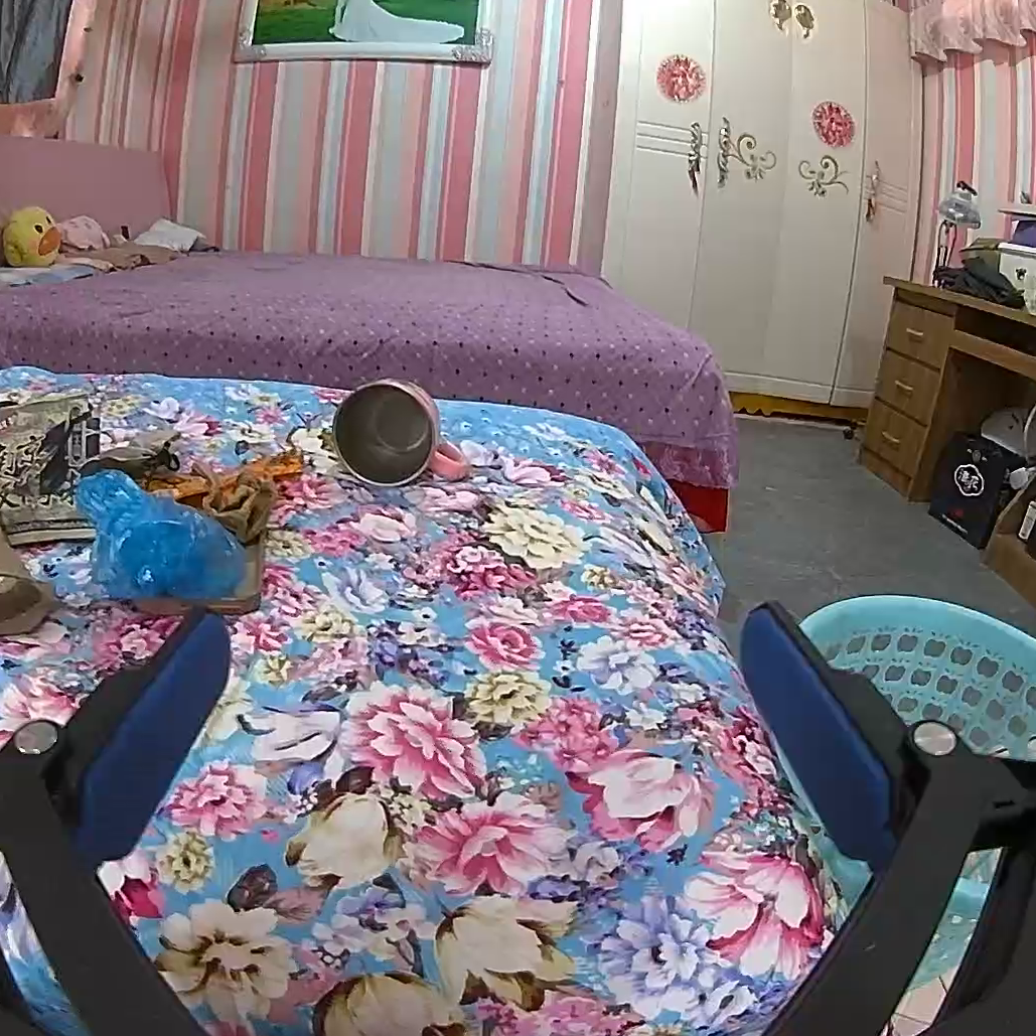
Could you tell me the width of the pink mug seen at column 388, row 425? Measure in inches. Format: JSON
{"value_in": 3.3}

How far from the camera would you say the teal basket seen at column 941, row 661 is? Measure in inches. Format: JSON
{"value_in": 12.3}

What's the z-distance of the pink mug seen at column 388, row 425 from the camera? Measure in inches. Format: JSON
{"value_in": 18.8}

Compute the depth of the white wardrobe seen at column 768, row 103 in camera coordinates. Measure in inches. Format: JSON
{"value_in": 86.9}

